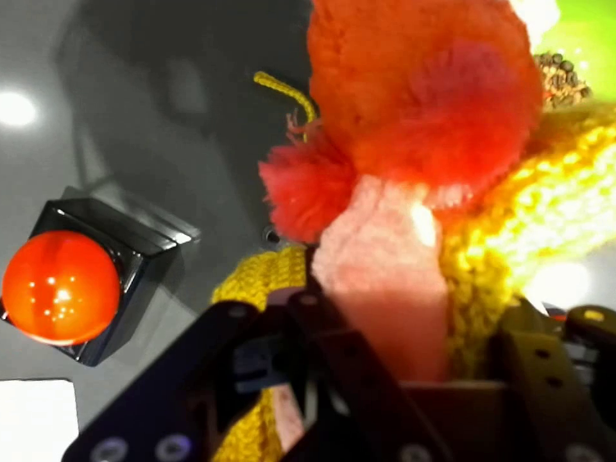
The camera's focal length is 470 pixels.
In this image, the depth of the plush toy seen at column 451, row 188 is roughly 12.5 cm.
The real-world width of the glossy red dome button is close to 8.2 cm.
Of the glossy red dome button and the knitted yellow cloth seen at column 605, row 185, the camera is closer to the knitted yellow cloth.
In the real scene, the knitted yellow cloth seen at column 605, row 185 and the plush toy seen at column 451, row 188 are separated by 3.7 cm, point to point.
